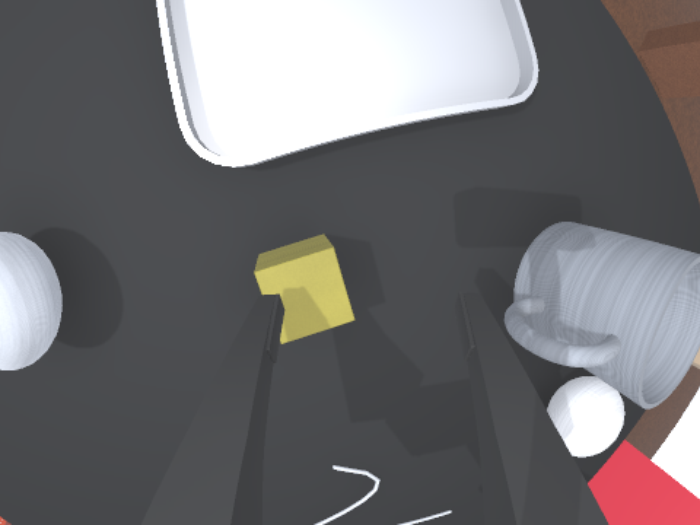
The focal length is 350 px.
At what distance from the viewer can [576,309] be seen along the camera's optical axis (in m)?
0.148

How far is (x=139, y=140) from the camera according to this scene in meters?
0.140

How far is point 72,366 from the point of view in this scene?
0.157 metres

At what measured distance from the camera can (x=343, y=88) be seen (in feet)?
0.496

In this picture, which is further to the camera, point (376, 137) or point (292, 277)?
point (376, 137)

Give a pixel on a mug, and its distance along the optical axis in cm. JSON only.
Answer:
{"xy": [613, 305], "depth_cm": 12.6}

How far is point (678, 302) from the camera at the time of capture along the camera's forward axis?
0.461 ft

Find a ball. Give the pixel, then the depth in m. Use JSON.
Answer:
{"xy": [9, 301], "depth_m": 0.094}

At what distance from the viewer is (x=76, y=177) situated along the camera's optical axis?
0.447 ft

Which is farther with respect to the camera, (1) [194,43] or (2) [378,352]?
(2) [378,352]

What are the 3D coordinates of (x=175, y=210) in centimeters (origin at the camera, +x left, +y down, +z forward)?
(8.5, -2.5, 15.3)

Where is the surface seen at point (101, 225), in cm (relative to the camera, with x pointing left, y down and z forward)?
(12.8, -1.9, 14.5)

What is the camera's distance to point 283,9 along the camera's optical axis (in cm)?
13.5

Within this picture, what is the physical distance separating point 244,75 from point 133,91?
0.058 meters

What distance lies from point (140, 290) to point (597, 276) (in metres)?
0.231

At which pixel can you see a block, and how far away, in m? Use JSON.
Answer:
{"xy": [305, 286], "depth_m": 0.140}

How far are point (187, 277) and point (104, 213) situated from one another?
0.056m

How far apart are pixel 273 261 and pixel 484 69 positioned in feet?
0.495

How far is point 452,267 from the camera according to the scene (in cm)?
18.9
